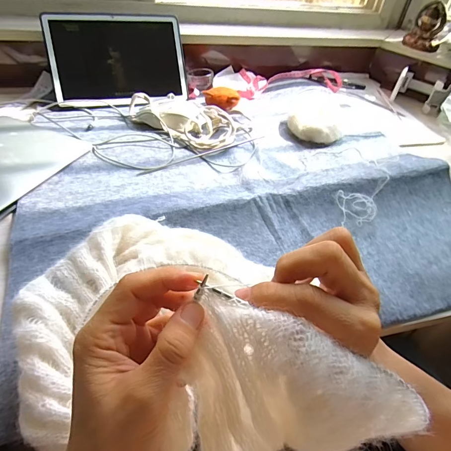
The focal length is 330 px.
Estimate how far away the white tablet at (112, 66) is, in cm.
61.5
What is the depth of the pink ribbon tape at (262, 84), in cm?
73.7
